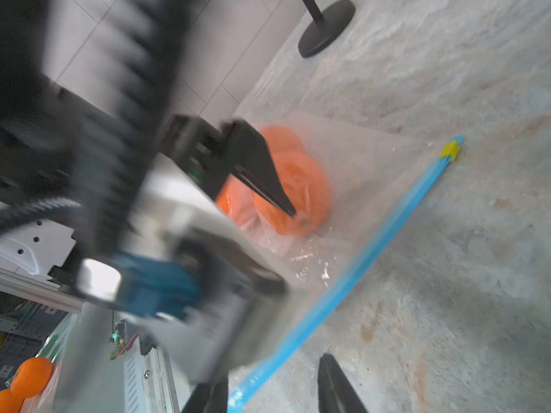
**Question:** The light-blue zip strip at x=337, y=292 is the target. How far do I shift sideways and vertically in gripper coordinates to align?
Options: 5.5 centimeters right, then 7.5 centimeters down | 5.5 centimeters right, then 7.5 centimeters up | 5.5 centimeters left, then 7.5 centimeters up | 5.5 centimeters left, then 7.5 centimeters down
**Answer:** 5.5 centimeters right, then 7.5 centimeters down

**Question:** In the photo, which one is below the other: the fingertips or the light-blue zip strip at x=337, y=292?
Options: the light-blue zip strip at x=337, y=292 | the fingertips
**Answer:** the fingertips

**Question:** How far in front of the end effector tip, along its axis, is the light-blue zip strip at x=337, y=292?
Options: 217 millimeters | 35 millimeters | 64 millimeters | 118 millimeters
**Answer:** 118 millimeters

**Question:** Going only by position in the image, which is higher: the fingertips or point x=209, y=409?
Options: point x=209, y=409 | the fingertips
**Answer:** the fingertips

